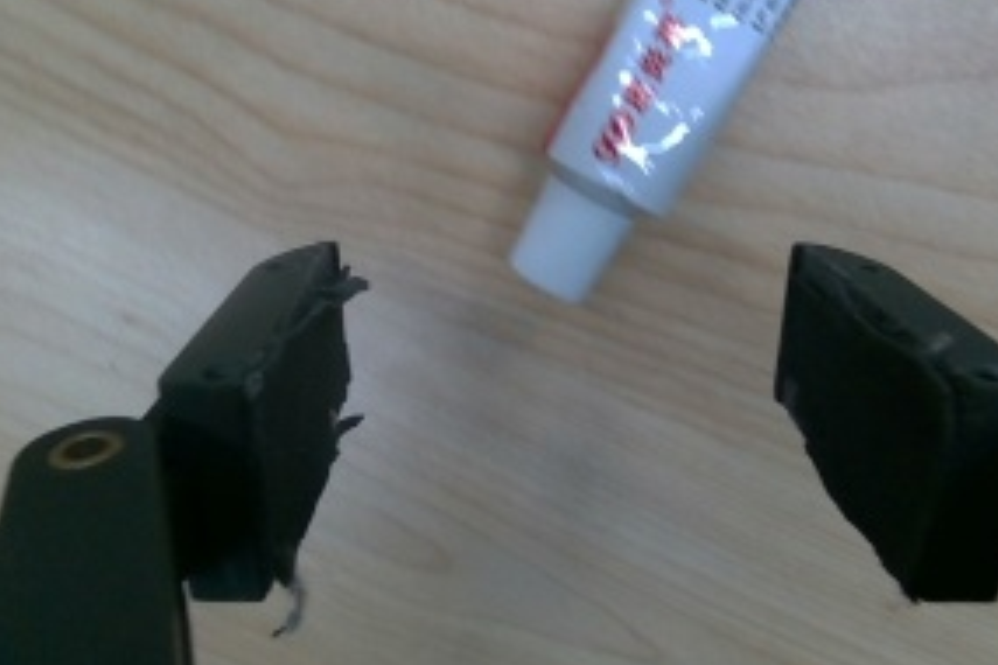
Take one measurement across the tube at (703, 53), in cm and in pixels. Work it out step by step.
Actual span ≈ 1.9 cm
Opposite edges: (628, 7), (744, 79)
Apparent span = sqrt((744 - 628)^2 + (79 - 7)^2) = 137 px
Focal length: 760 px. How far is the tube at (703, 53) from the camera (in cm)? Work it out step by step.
Distance from the camera = focal length * actual span / apparent span = 760 * 1.9 / 137 = 10.5 cm
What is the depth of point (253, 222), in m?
0.131
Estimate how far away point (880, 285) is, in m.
0.084
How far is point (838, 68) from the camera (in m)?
0.121
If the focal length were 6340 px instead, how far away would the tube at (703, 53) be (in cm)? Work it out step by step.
Distance from the camera = focal length * actual span / apparent span = 6340 * 1.9 / 137 = 87.9 cm
